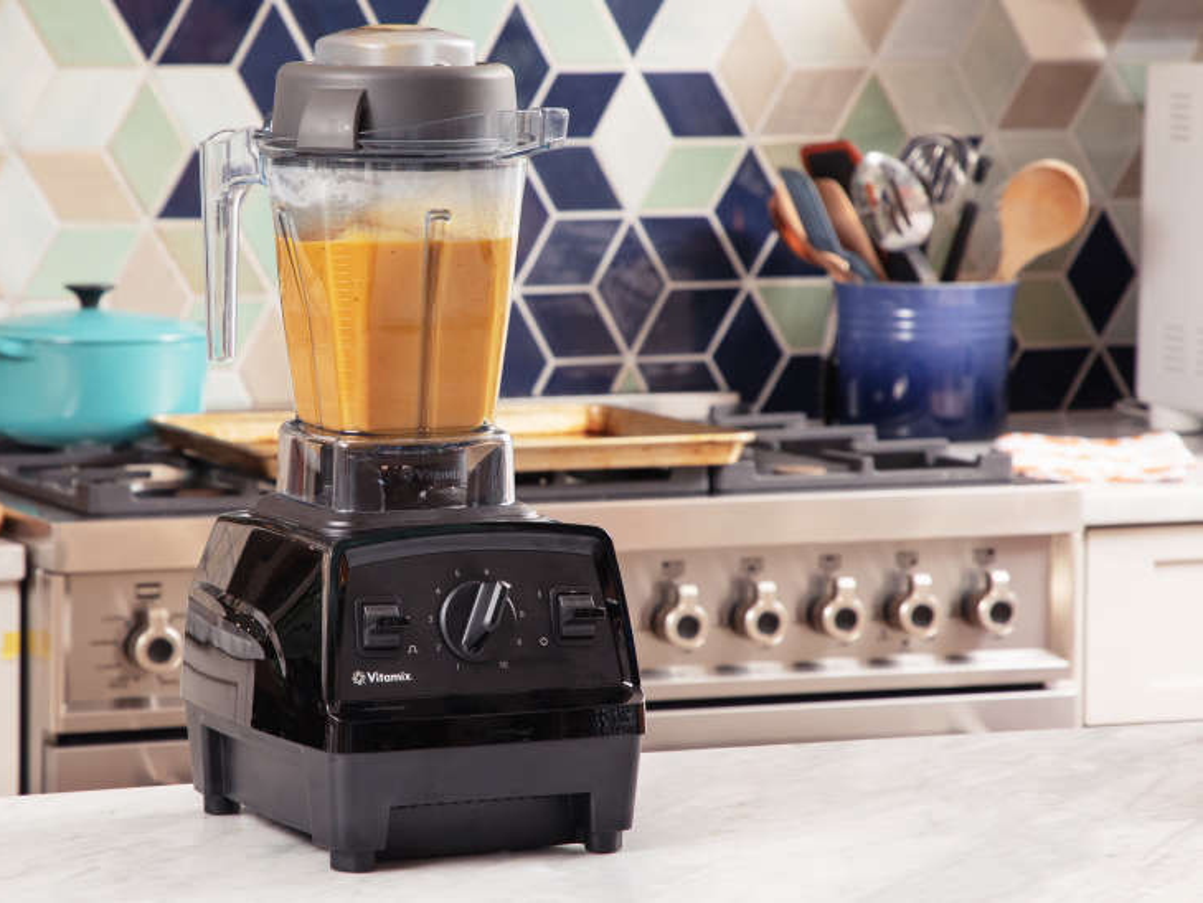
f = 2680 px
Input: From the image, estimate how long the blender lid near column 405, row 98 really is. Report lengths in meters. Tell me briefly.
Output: Maybe 0.16 m.
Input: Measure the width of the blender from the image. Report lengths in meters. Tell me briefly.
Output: 0.22 m
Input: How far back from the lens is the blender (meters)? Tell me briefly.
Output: Looks like 1.51 m.
